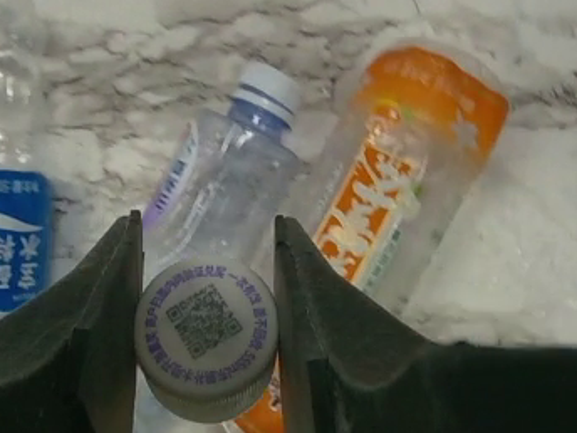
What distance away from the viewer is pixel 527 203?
12.36 inches

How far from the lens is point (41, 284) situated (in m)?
0.33

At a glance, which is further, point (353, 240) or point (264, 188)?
point (264, 188)

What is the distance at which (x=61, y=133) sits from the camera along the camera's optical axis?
1.176 feet

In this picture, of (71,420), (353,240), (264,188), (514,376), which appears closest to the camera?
(514,376)

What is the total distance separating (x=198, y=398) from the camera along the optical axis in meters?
0.12

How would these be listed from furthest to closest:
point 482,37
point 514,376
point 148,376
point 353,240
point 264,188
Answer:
point 482,37
point 264,188
point 353,240
point 148,376
point 514,376

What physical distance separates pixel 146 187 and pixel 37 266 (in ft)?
0.22

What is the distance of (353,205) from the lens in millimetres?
269

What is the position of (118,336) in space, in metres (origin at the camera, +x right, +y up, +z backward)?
(-0.029, -0.021, -0.114)

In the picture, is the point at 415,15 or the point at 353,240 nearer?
the point at 353,240

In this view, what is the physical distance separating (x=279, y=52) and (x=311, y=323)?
26.9 centimetres

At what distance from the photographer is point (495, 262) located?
1.030 ft

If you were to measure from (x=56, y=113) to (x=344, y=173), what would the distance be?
0.596ft

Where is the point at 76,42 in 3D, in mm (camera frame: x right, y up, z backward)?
(-122, 99, -362)

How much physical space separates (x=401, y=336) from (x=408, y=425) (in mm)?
38

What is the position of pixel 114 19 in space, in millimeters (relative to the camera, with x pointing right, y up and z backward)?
(-99, 112, -360)

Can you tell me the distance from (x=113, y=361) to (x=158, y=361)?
1.3 cm

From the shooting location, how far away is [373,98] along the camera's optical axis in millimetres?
275

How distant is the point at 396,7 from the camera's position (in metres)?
0.33

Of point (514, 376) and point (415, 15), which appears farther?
point (415, 15)

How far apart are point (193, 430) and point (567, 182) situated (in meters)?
0.21

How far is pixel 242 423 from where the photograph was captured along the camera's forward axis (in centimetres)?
26.7
